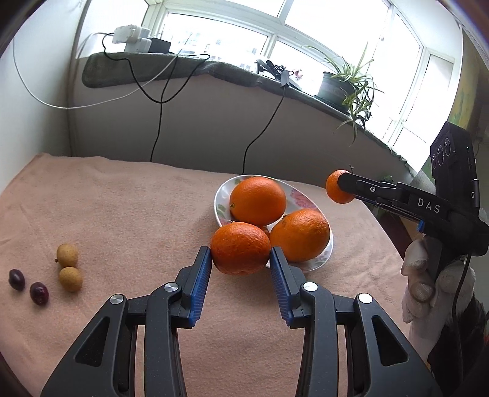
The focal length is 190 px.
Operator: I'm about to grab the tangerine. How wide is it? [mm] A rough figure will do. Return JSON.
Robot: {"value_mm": 38}
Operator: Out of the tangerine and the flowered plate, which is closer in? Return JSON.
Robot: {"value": "tangerine"}
